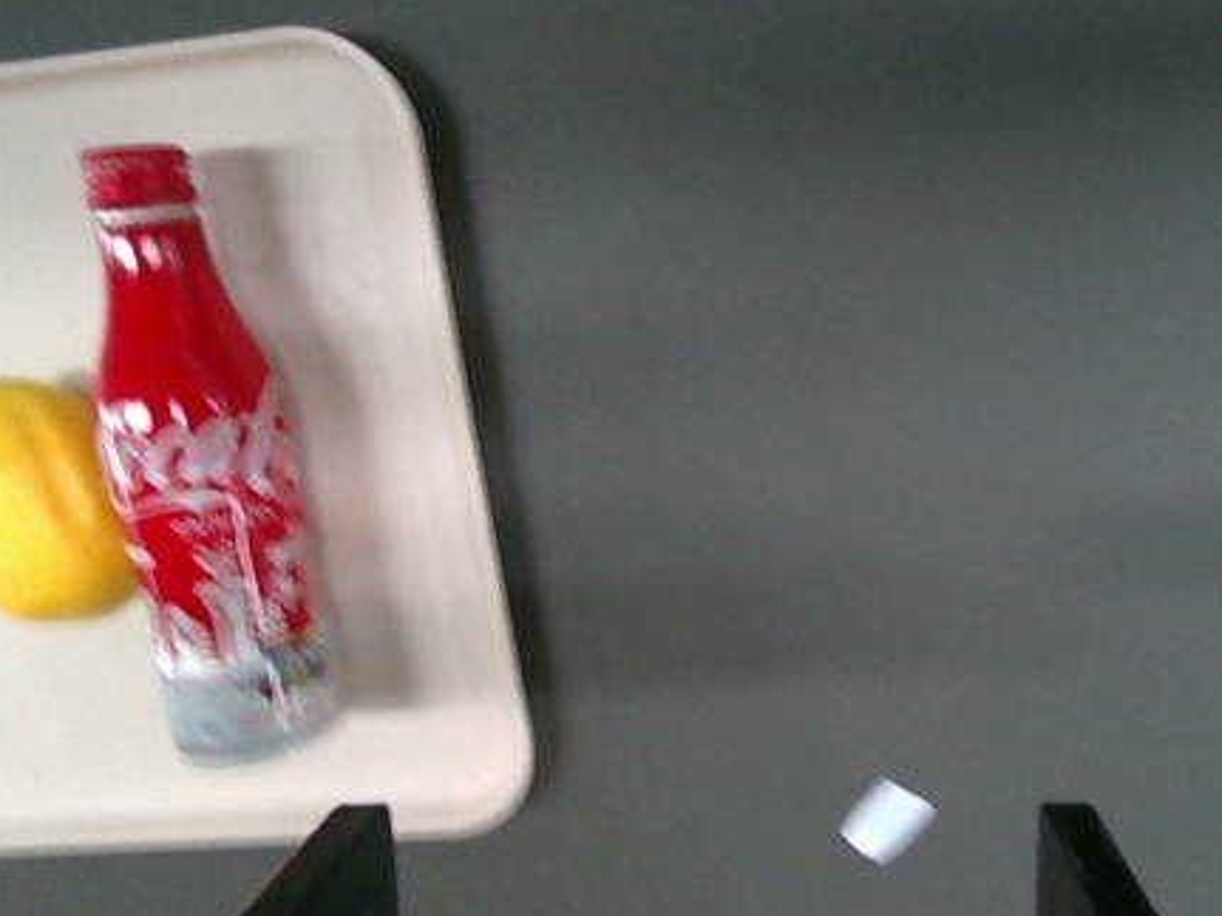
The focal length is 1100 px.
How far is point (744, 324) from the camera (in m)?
0.34
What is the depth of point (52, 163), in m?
0.34
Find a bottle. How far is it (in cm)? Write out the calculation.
Position in the image: (197, 440)
Opposite edges: (132, 146), (262, 756)
Size in the image = √((262 − 132)² + (756 − 146)²) = 624 px
Physical size ≈ 18.2 cm
Distance = focal length × physical size ÷ size in the image = 1100 × 18.2 ÷ 624 = 32.1 cm
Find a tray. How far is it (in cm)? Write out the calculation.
Position in the image: (7, 738)
Opposite edges: (161, 45), (194, 844)
Size in the image = √((194 − 161)² + (844 − 45)²) = 800 px
Physical size ≈ 27.8 cm
Distance = focal length × physical size ÷ size in the image = 1100 × 27.8 ÷ 800 = 38.2 cm
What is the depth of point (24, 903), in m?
0.41
